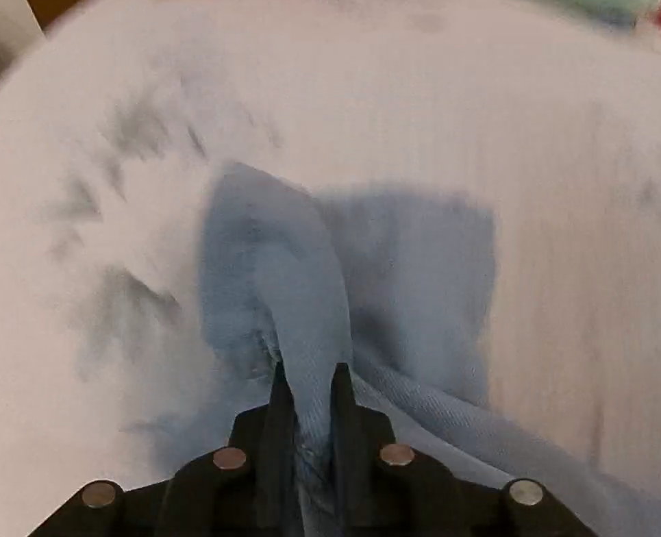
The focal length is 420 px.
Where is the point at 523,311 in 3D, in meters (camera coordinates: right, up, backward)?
(0.095, -0.021, -0.193)

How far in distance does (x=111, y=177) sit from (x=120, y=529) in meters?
0.23

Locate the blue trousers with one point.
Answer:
[401,283]

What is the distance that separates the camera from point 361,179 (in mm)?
228

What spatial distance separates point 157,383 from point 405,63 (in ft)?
0.85

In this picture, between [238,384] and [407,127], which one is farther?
[407,127]

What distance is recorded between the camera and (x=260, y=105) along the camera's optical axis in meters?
0.26

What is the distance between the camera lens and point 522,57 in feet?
0.93

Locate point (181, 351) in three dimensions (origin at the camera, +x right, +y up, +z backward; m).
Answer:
(-0.069, -0.039, -0.186)

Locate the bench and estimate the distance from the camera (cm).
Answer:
[4, 420], 16.7 cm

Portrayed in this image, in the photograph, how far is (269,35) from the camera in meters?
0.30

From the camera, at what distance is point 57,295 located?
199mm

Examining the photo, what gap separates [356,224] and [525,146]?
12.5cm

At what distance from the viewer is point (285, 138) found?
24.4 centimetres

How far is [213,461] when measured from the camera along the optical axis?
0.247ft

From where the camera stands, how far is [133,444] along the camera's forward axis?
0.17m

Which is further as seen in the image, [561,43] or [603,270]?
[561,43]

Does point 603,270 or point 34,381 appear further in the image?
point 603,270

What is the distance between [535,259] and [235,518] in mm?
194
